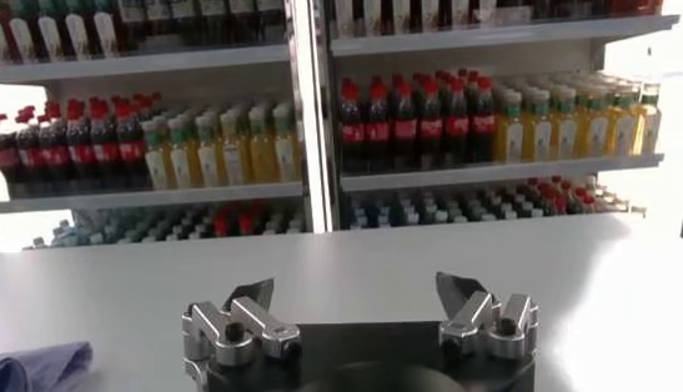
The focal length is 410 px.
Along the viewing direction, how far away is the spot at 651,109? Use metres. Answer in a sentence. Measured from the camera, the spot at 651,109 is 1.073 m away.
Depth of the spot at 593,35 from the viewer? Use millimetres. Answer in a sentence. The z-distance from the camera to the spot at 593,35 is 1032 mm.
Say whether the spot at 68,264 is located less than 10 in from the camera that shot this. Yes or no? No
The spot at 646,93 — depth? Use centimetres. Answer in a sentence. The estimated depth of the spot at 646,93 from the camera is 107.5 cm.
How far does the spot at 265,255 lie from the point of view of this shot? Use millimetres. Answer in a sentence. The range from the camera to the spot at 265,255 is 555 mm.
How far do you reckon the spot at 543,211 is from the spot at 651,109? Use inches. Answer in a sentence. The Euclidean distance from the spot at 543,211 to the spot at 651,109 measures 15.0 in.
